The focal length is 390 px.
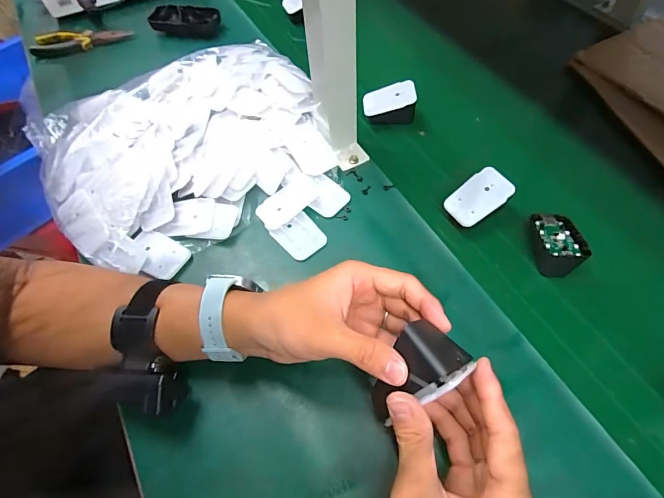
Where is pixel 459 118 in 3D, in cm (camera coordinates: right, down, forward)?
(17.8, -18.0, 53.5)

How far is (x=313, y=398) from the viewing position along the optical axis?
1.141ft

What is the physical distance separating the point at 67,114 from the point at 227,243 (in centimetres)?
30.2

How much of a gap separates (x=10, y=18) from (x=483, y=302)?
158.6cm

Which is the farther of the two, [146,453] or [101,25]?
[101,25]

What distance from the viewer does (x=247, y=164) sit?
473mm

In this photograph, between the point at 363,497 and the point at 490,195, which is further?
the point at 490,195

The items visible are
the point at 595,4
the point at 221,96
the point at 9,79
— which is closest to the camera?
the point at 221,96

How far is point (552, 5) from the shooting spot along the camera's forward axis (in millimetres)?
681

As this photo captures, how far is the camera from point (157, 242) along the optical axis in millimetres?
437

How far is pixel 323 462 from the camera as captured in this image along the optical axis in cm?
32.0

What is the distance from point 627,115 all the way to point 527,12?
331 millimetres

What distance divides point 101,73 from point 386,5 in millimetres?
494

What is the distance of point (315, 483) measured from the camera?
312 millimetres

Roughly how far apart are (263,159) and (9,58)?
75.2 centimetres

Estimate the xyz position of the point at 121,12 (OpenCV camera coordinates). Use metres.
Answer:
(-0.350, -0.394, 0.670)

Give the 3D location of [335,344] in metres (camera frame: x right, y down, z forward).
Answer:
(0.002, 0.061, 0.248)

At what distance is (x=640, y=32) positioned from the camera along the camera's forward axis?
1.874 feet

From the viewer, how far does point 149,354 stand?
0.323m

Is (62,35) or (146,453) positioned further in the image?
(62,35)

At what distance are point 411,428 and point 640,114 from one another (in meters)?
0.526

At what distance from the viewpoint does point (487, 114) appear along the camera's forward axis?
1.741 feet

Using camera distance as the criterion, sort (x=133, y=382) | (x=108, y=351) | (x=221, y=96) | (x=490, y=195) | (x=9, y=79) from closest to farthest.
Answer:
(x=133, y=382), (x=108, y=351), (x=490, y=195), (x=221, y=96), (x=9, y=79)
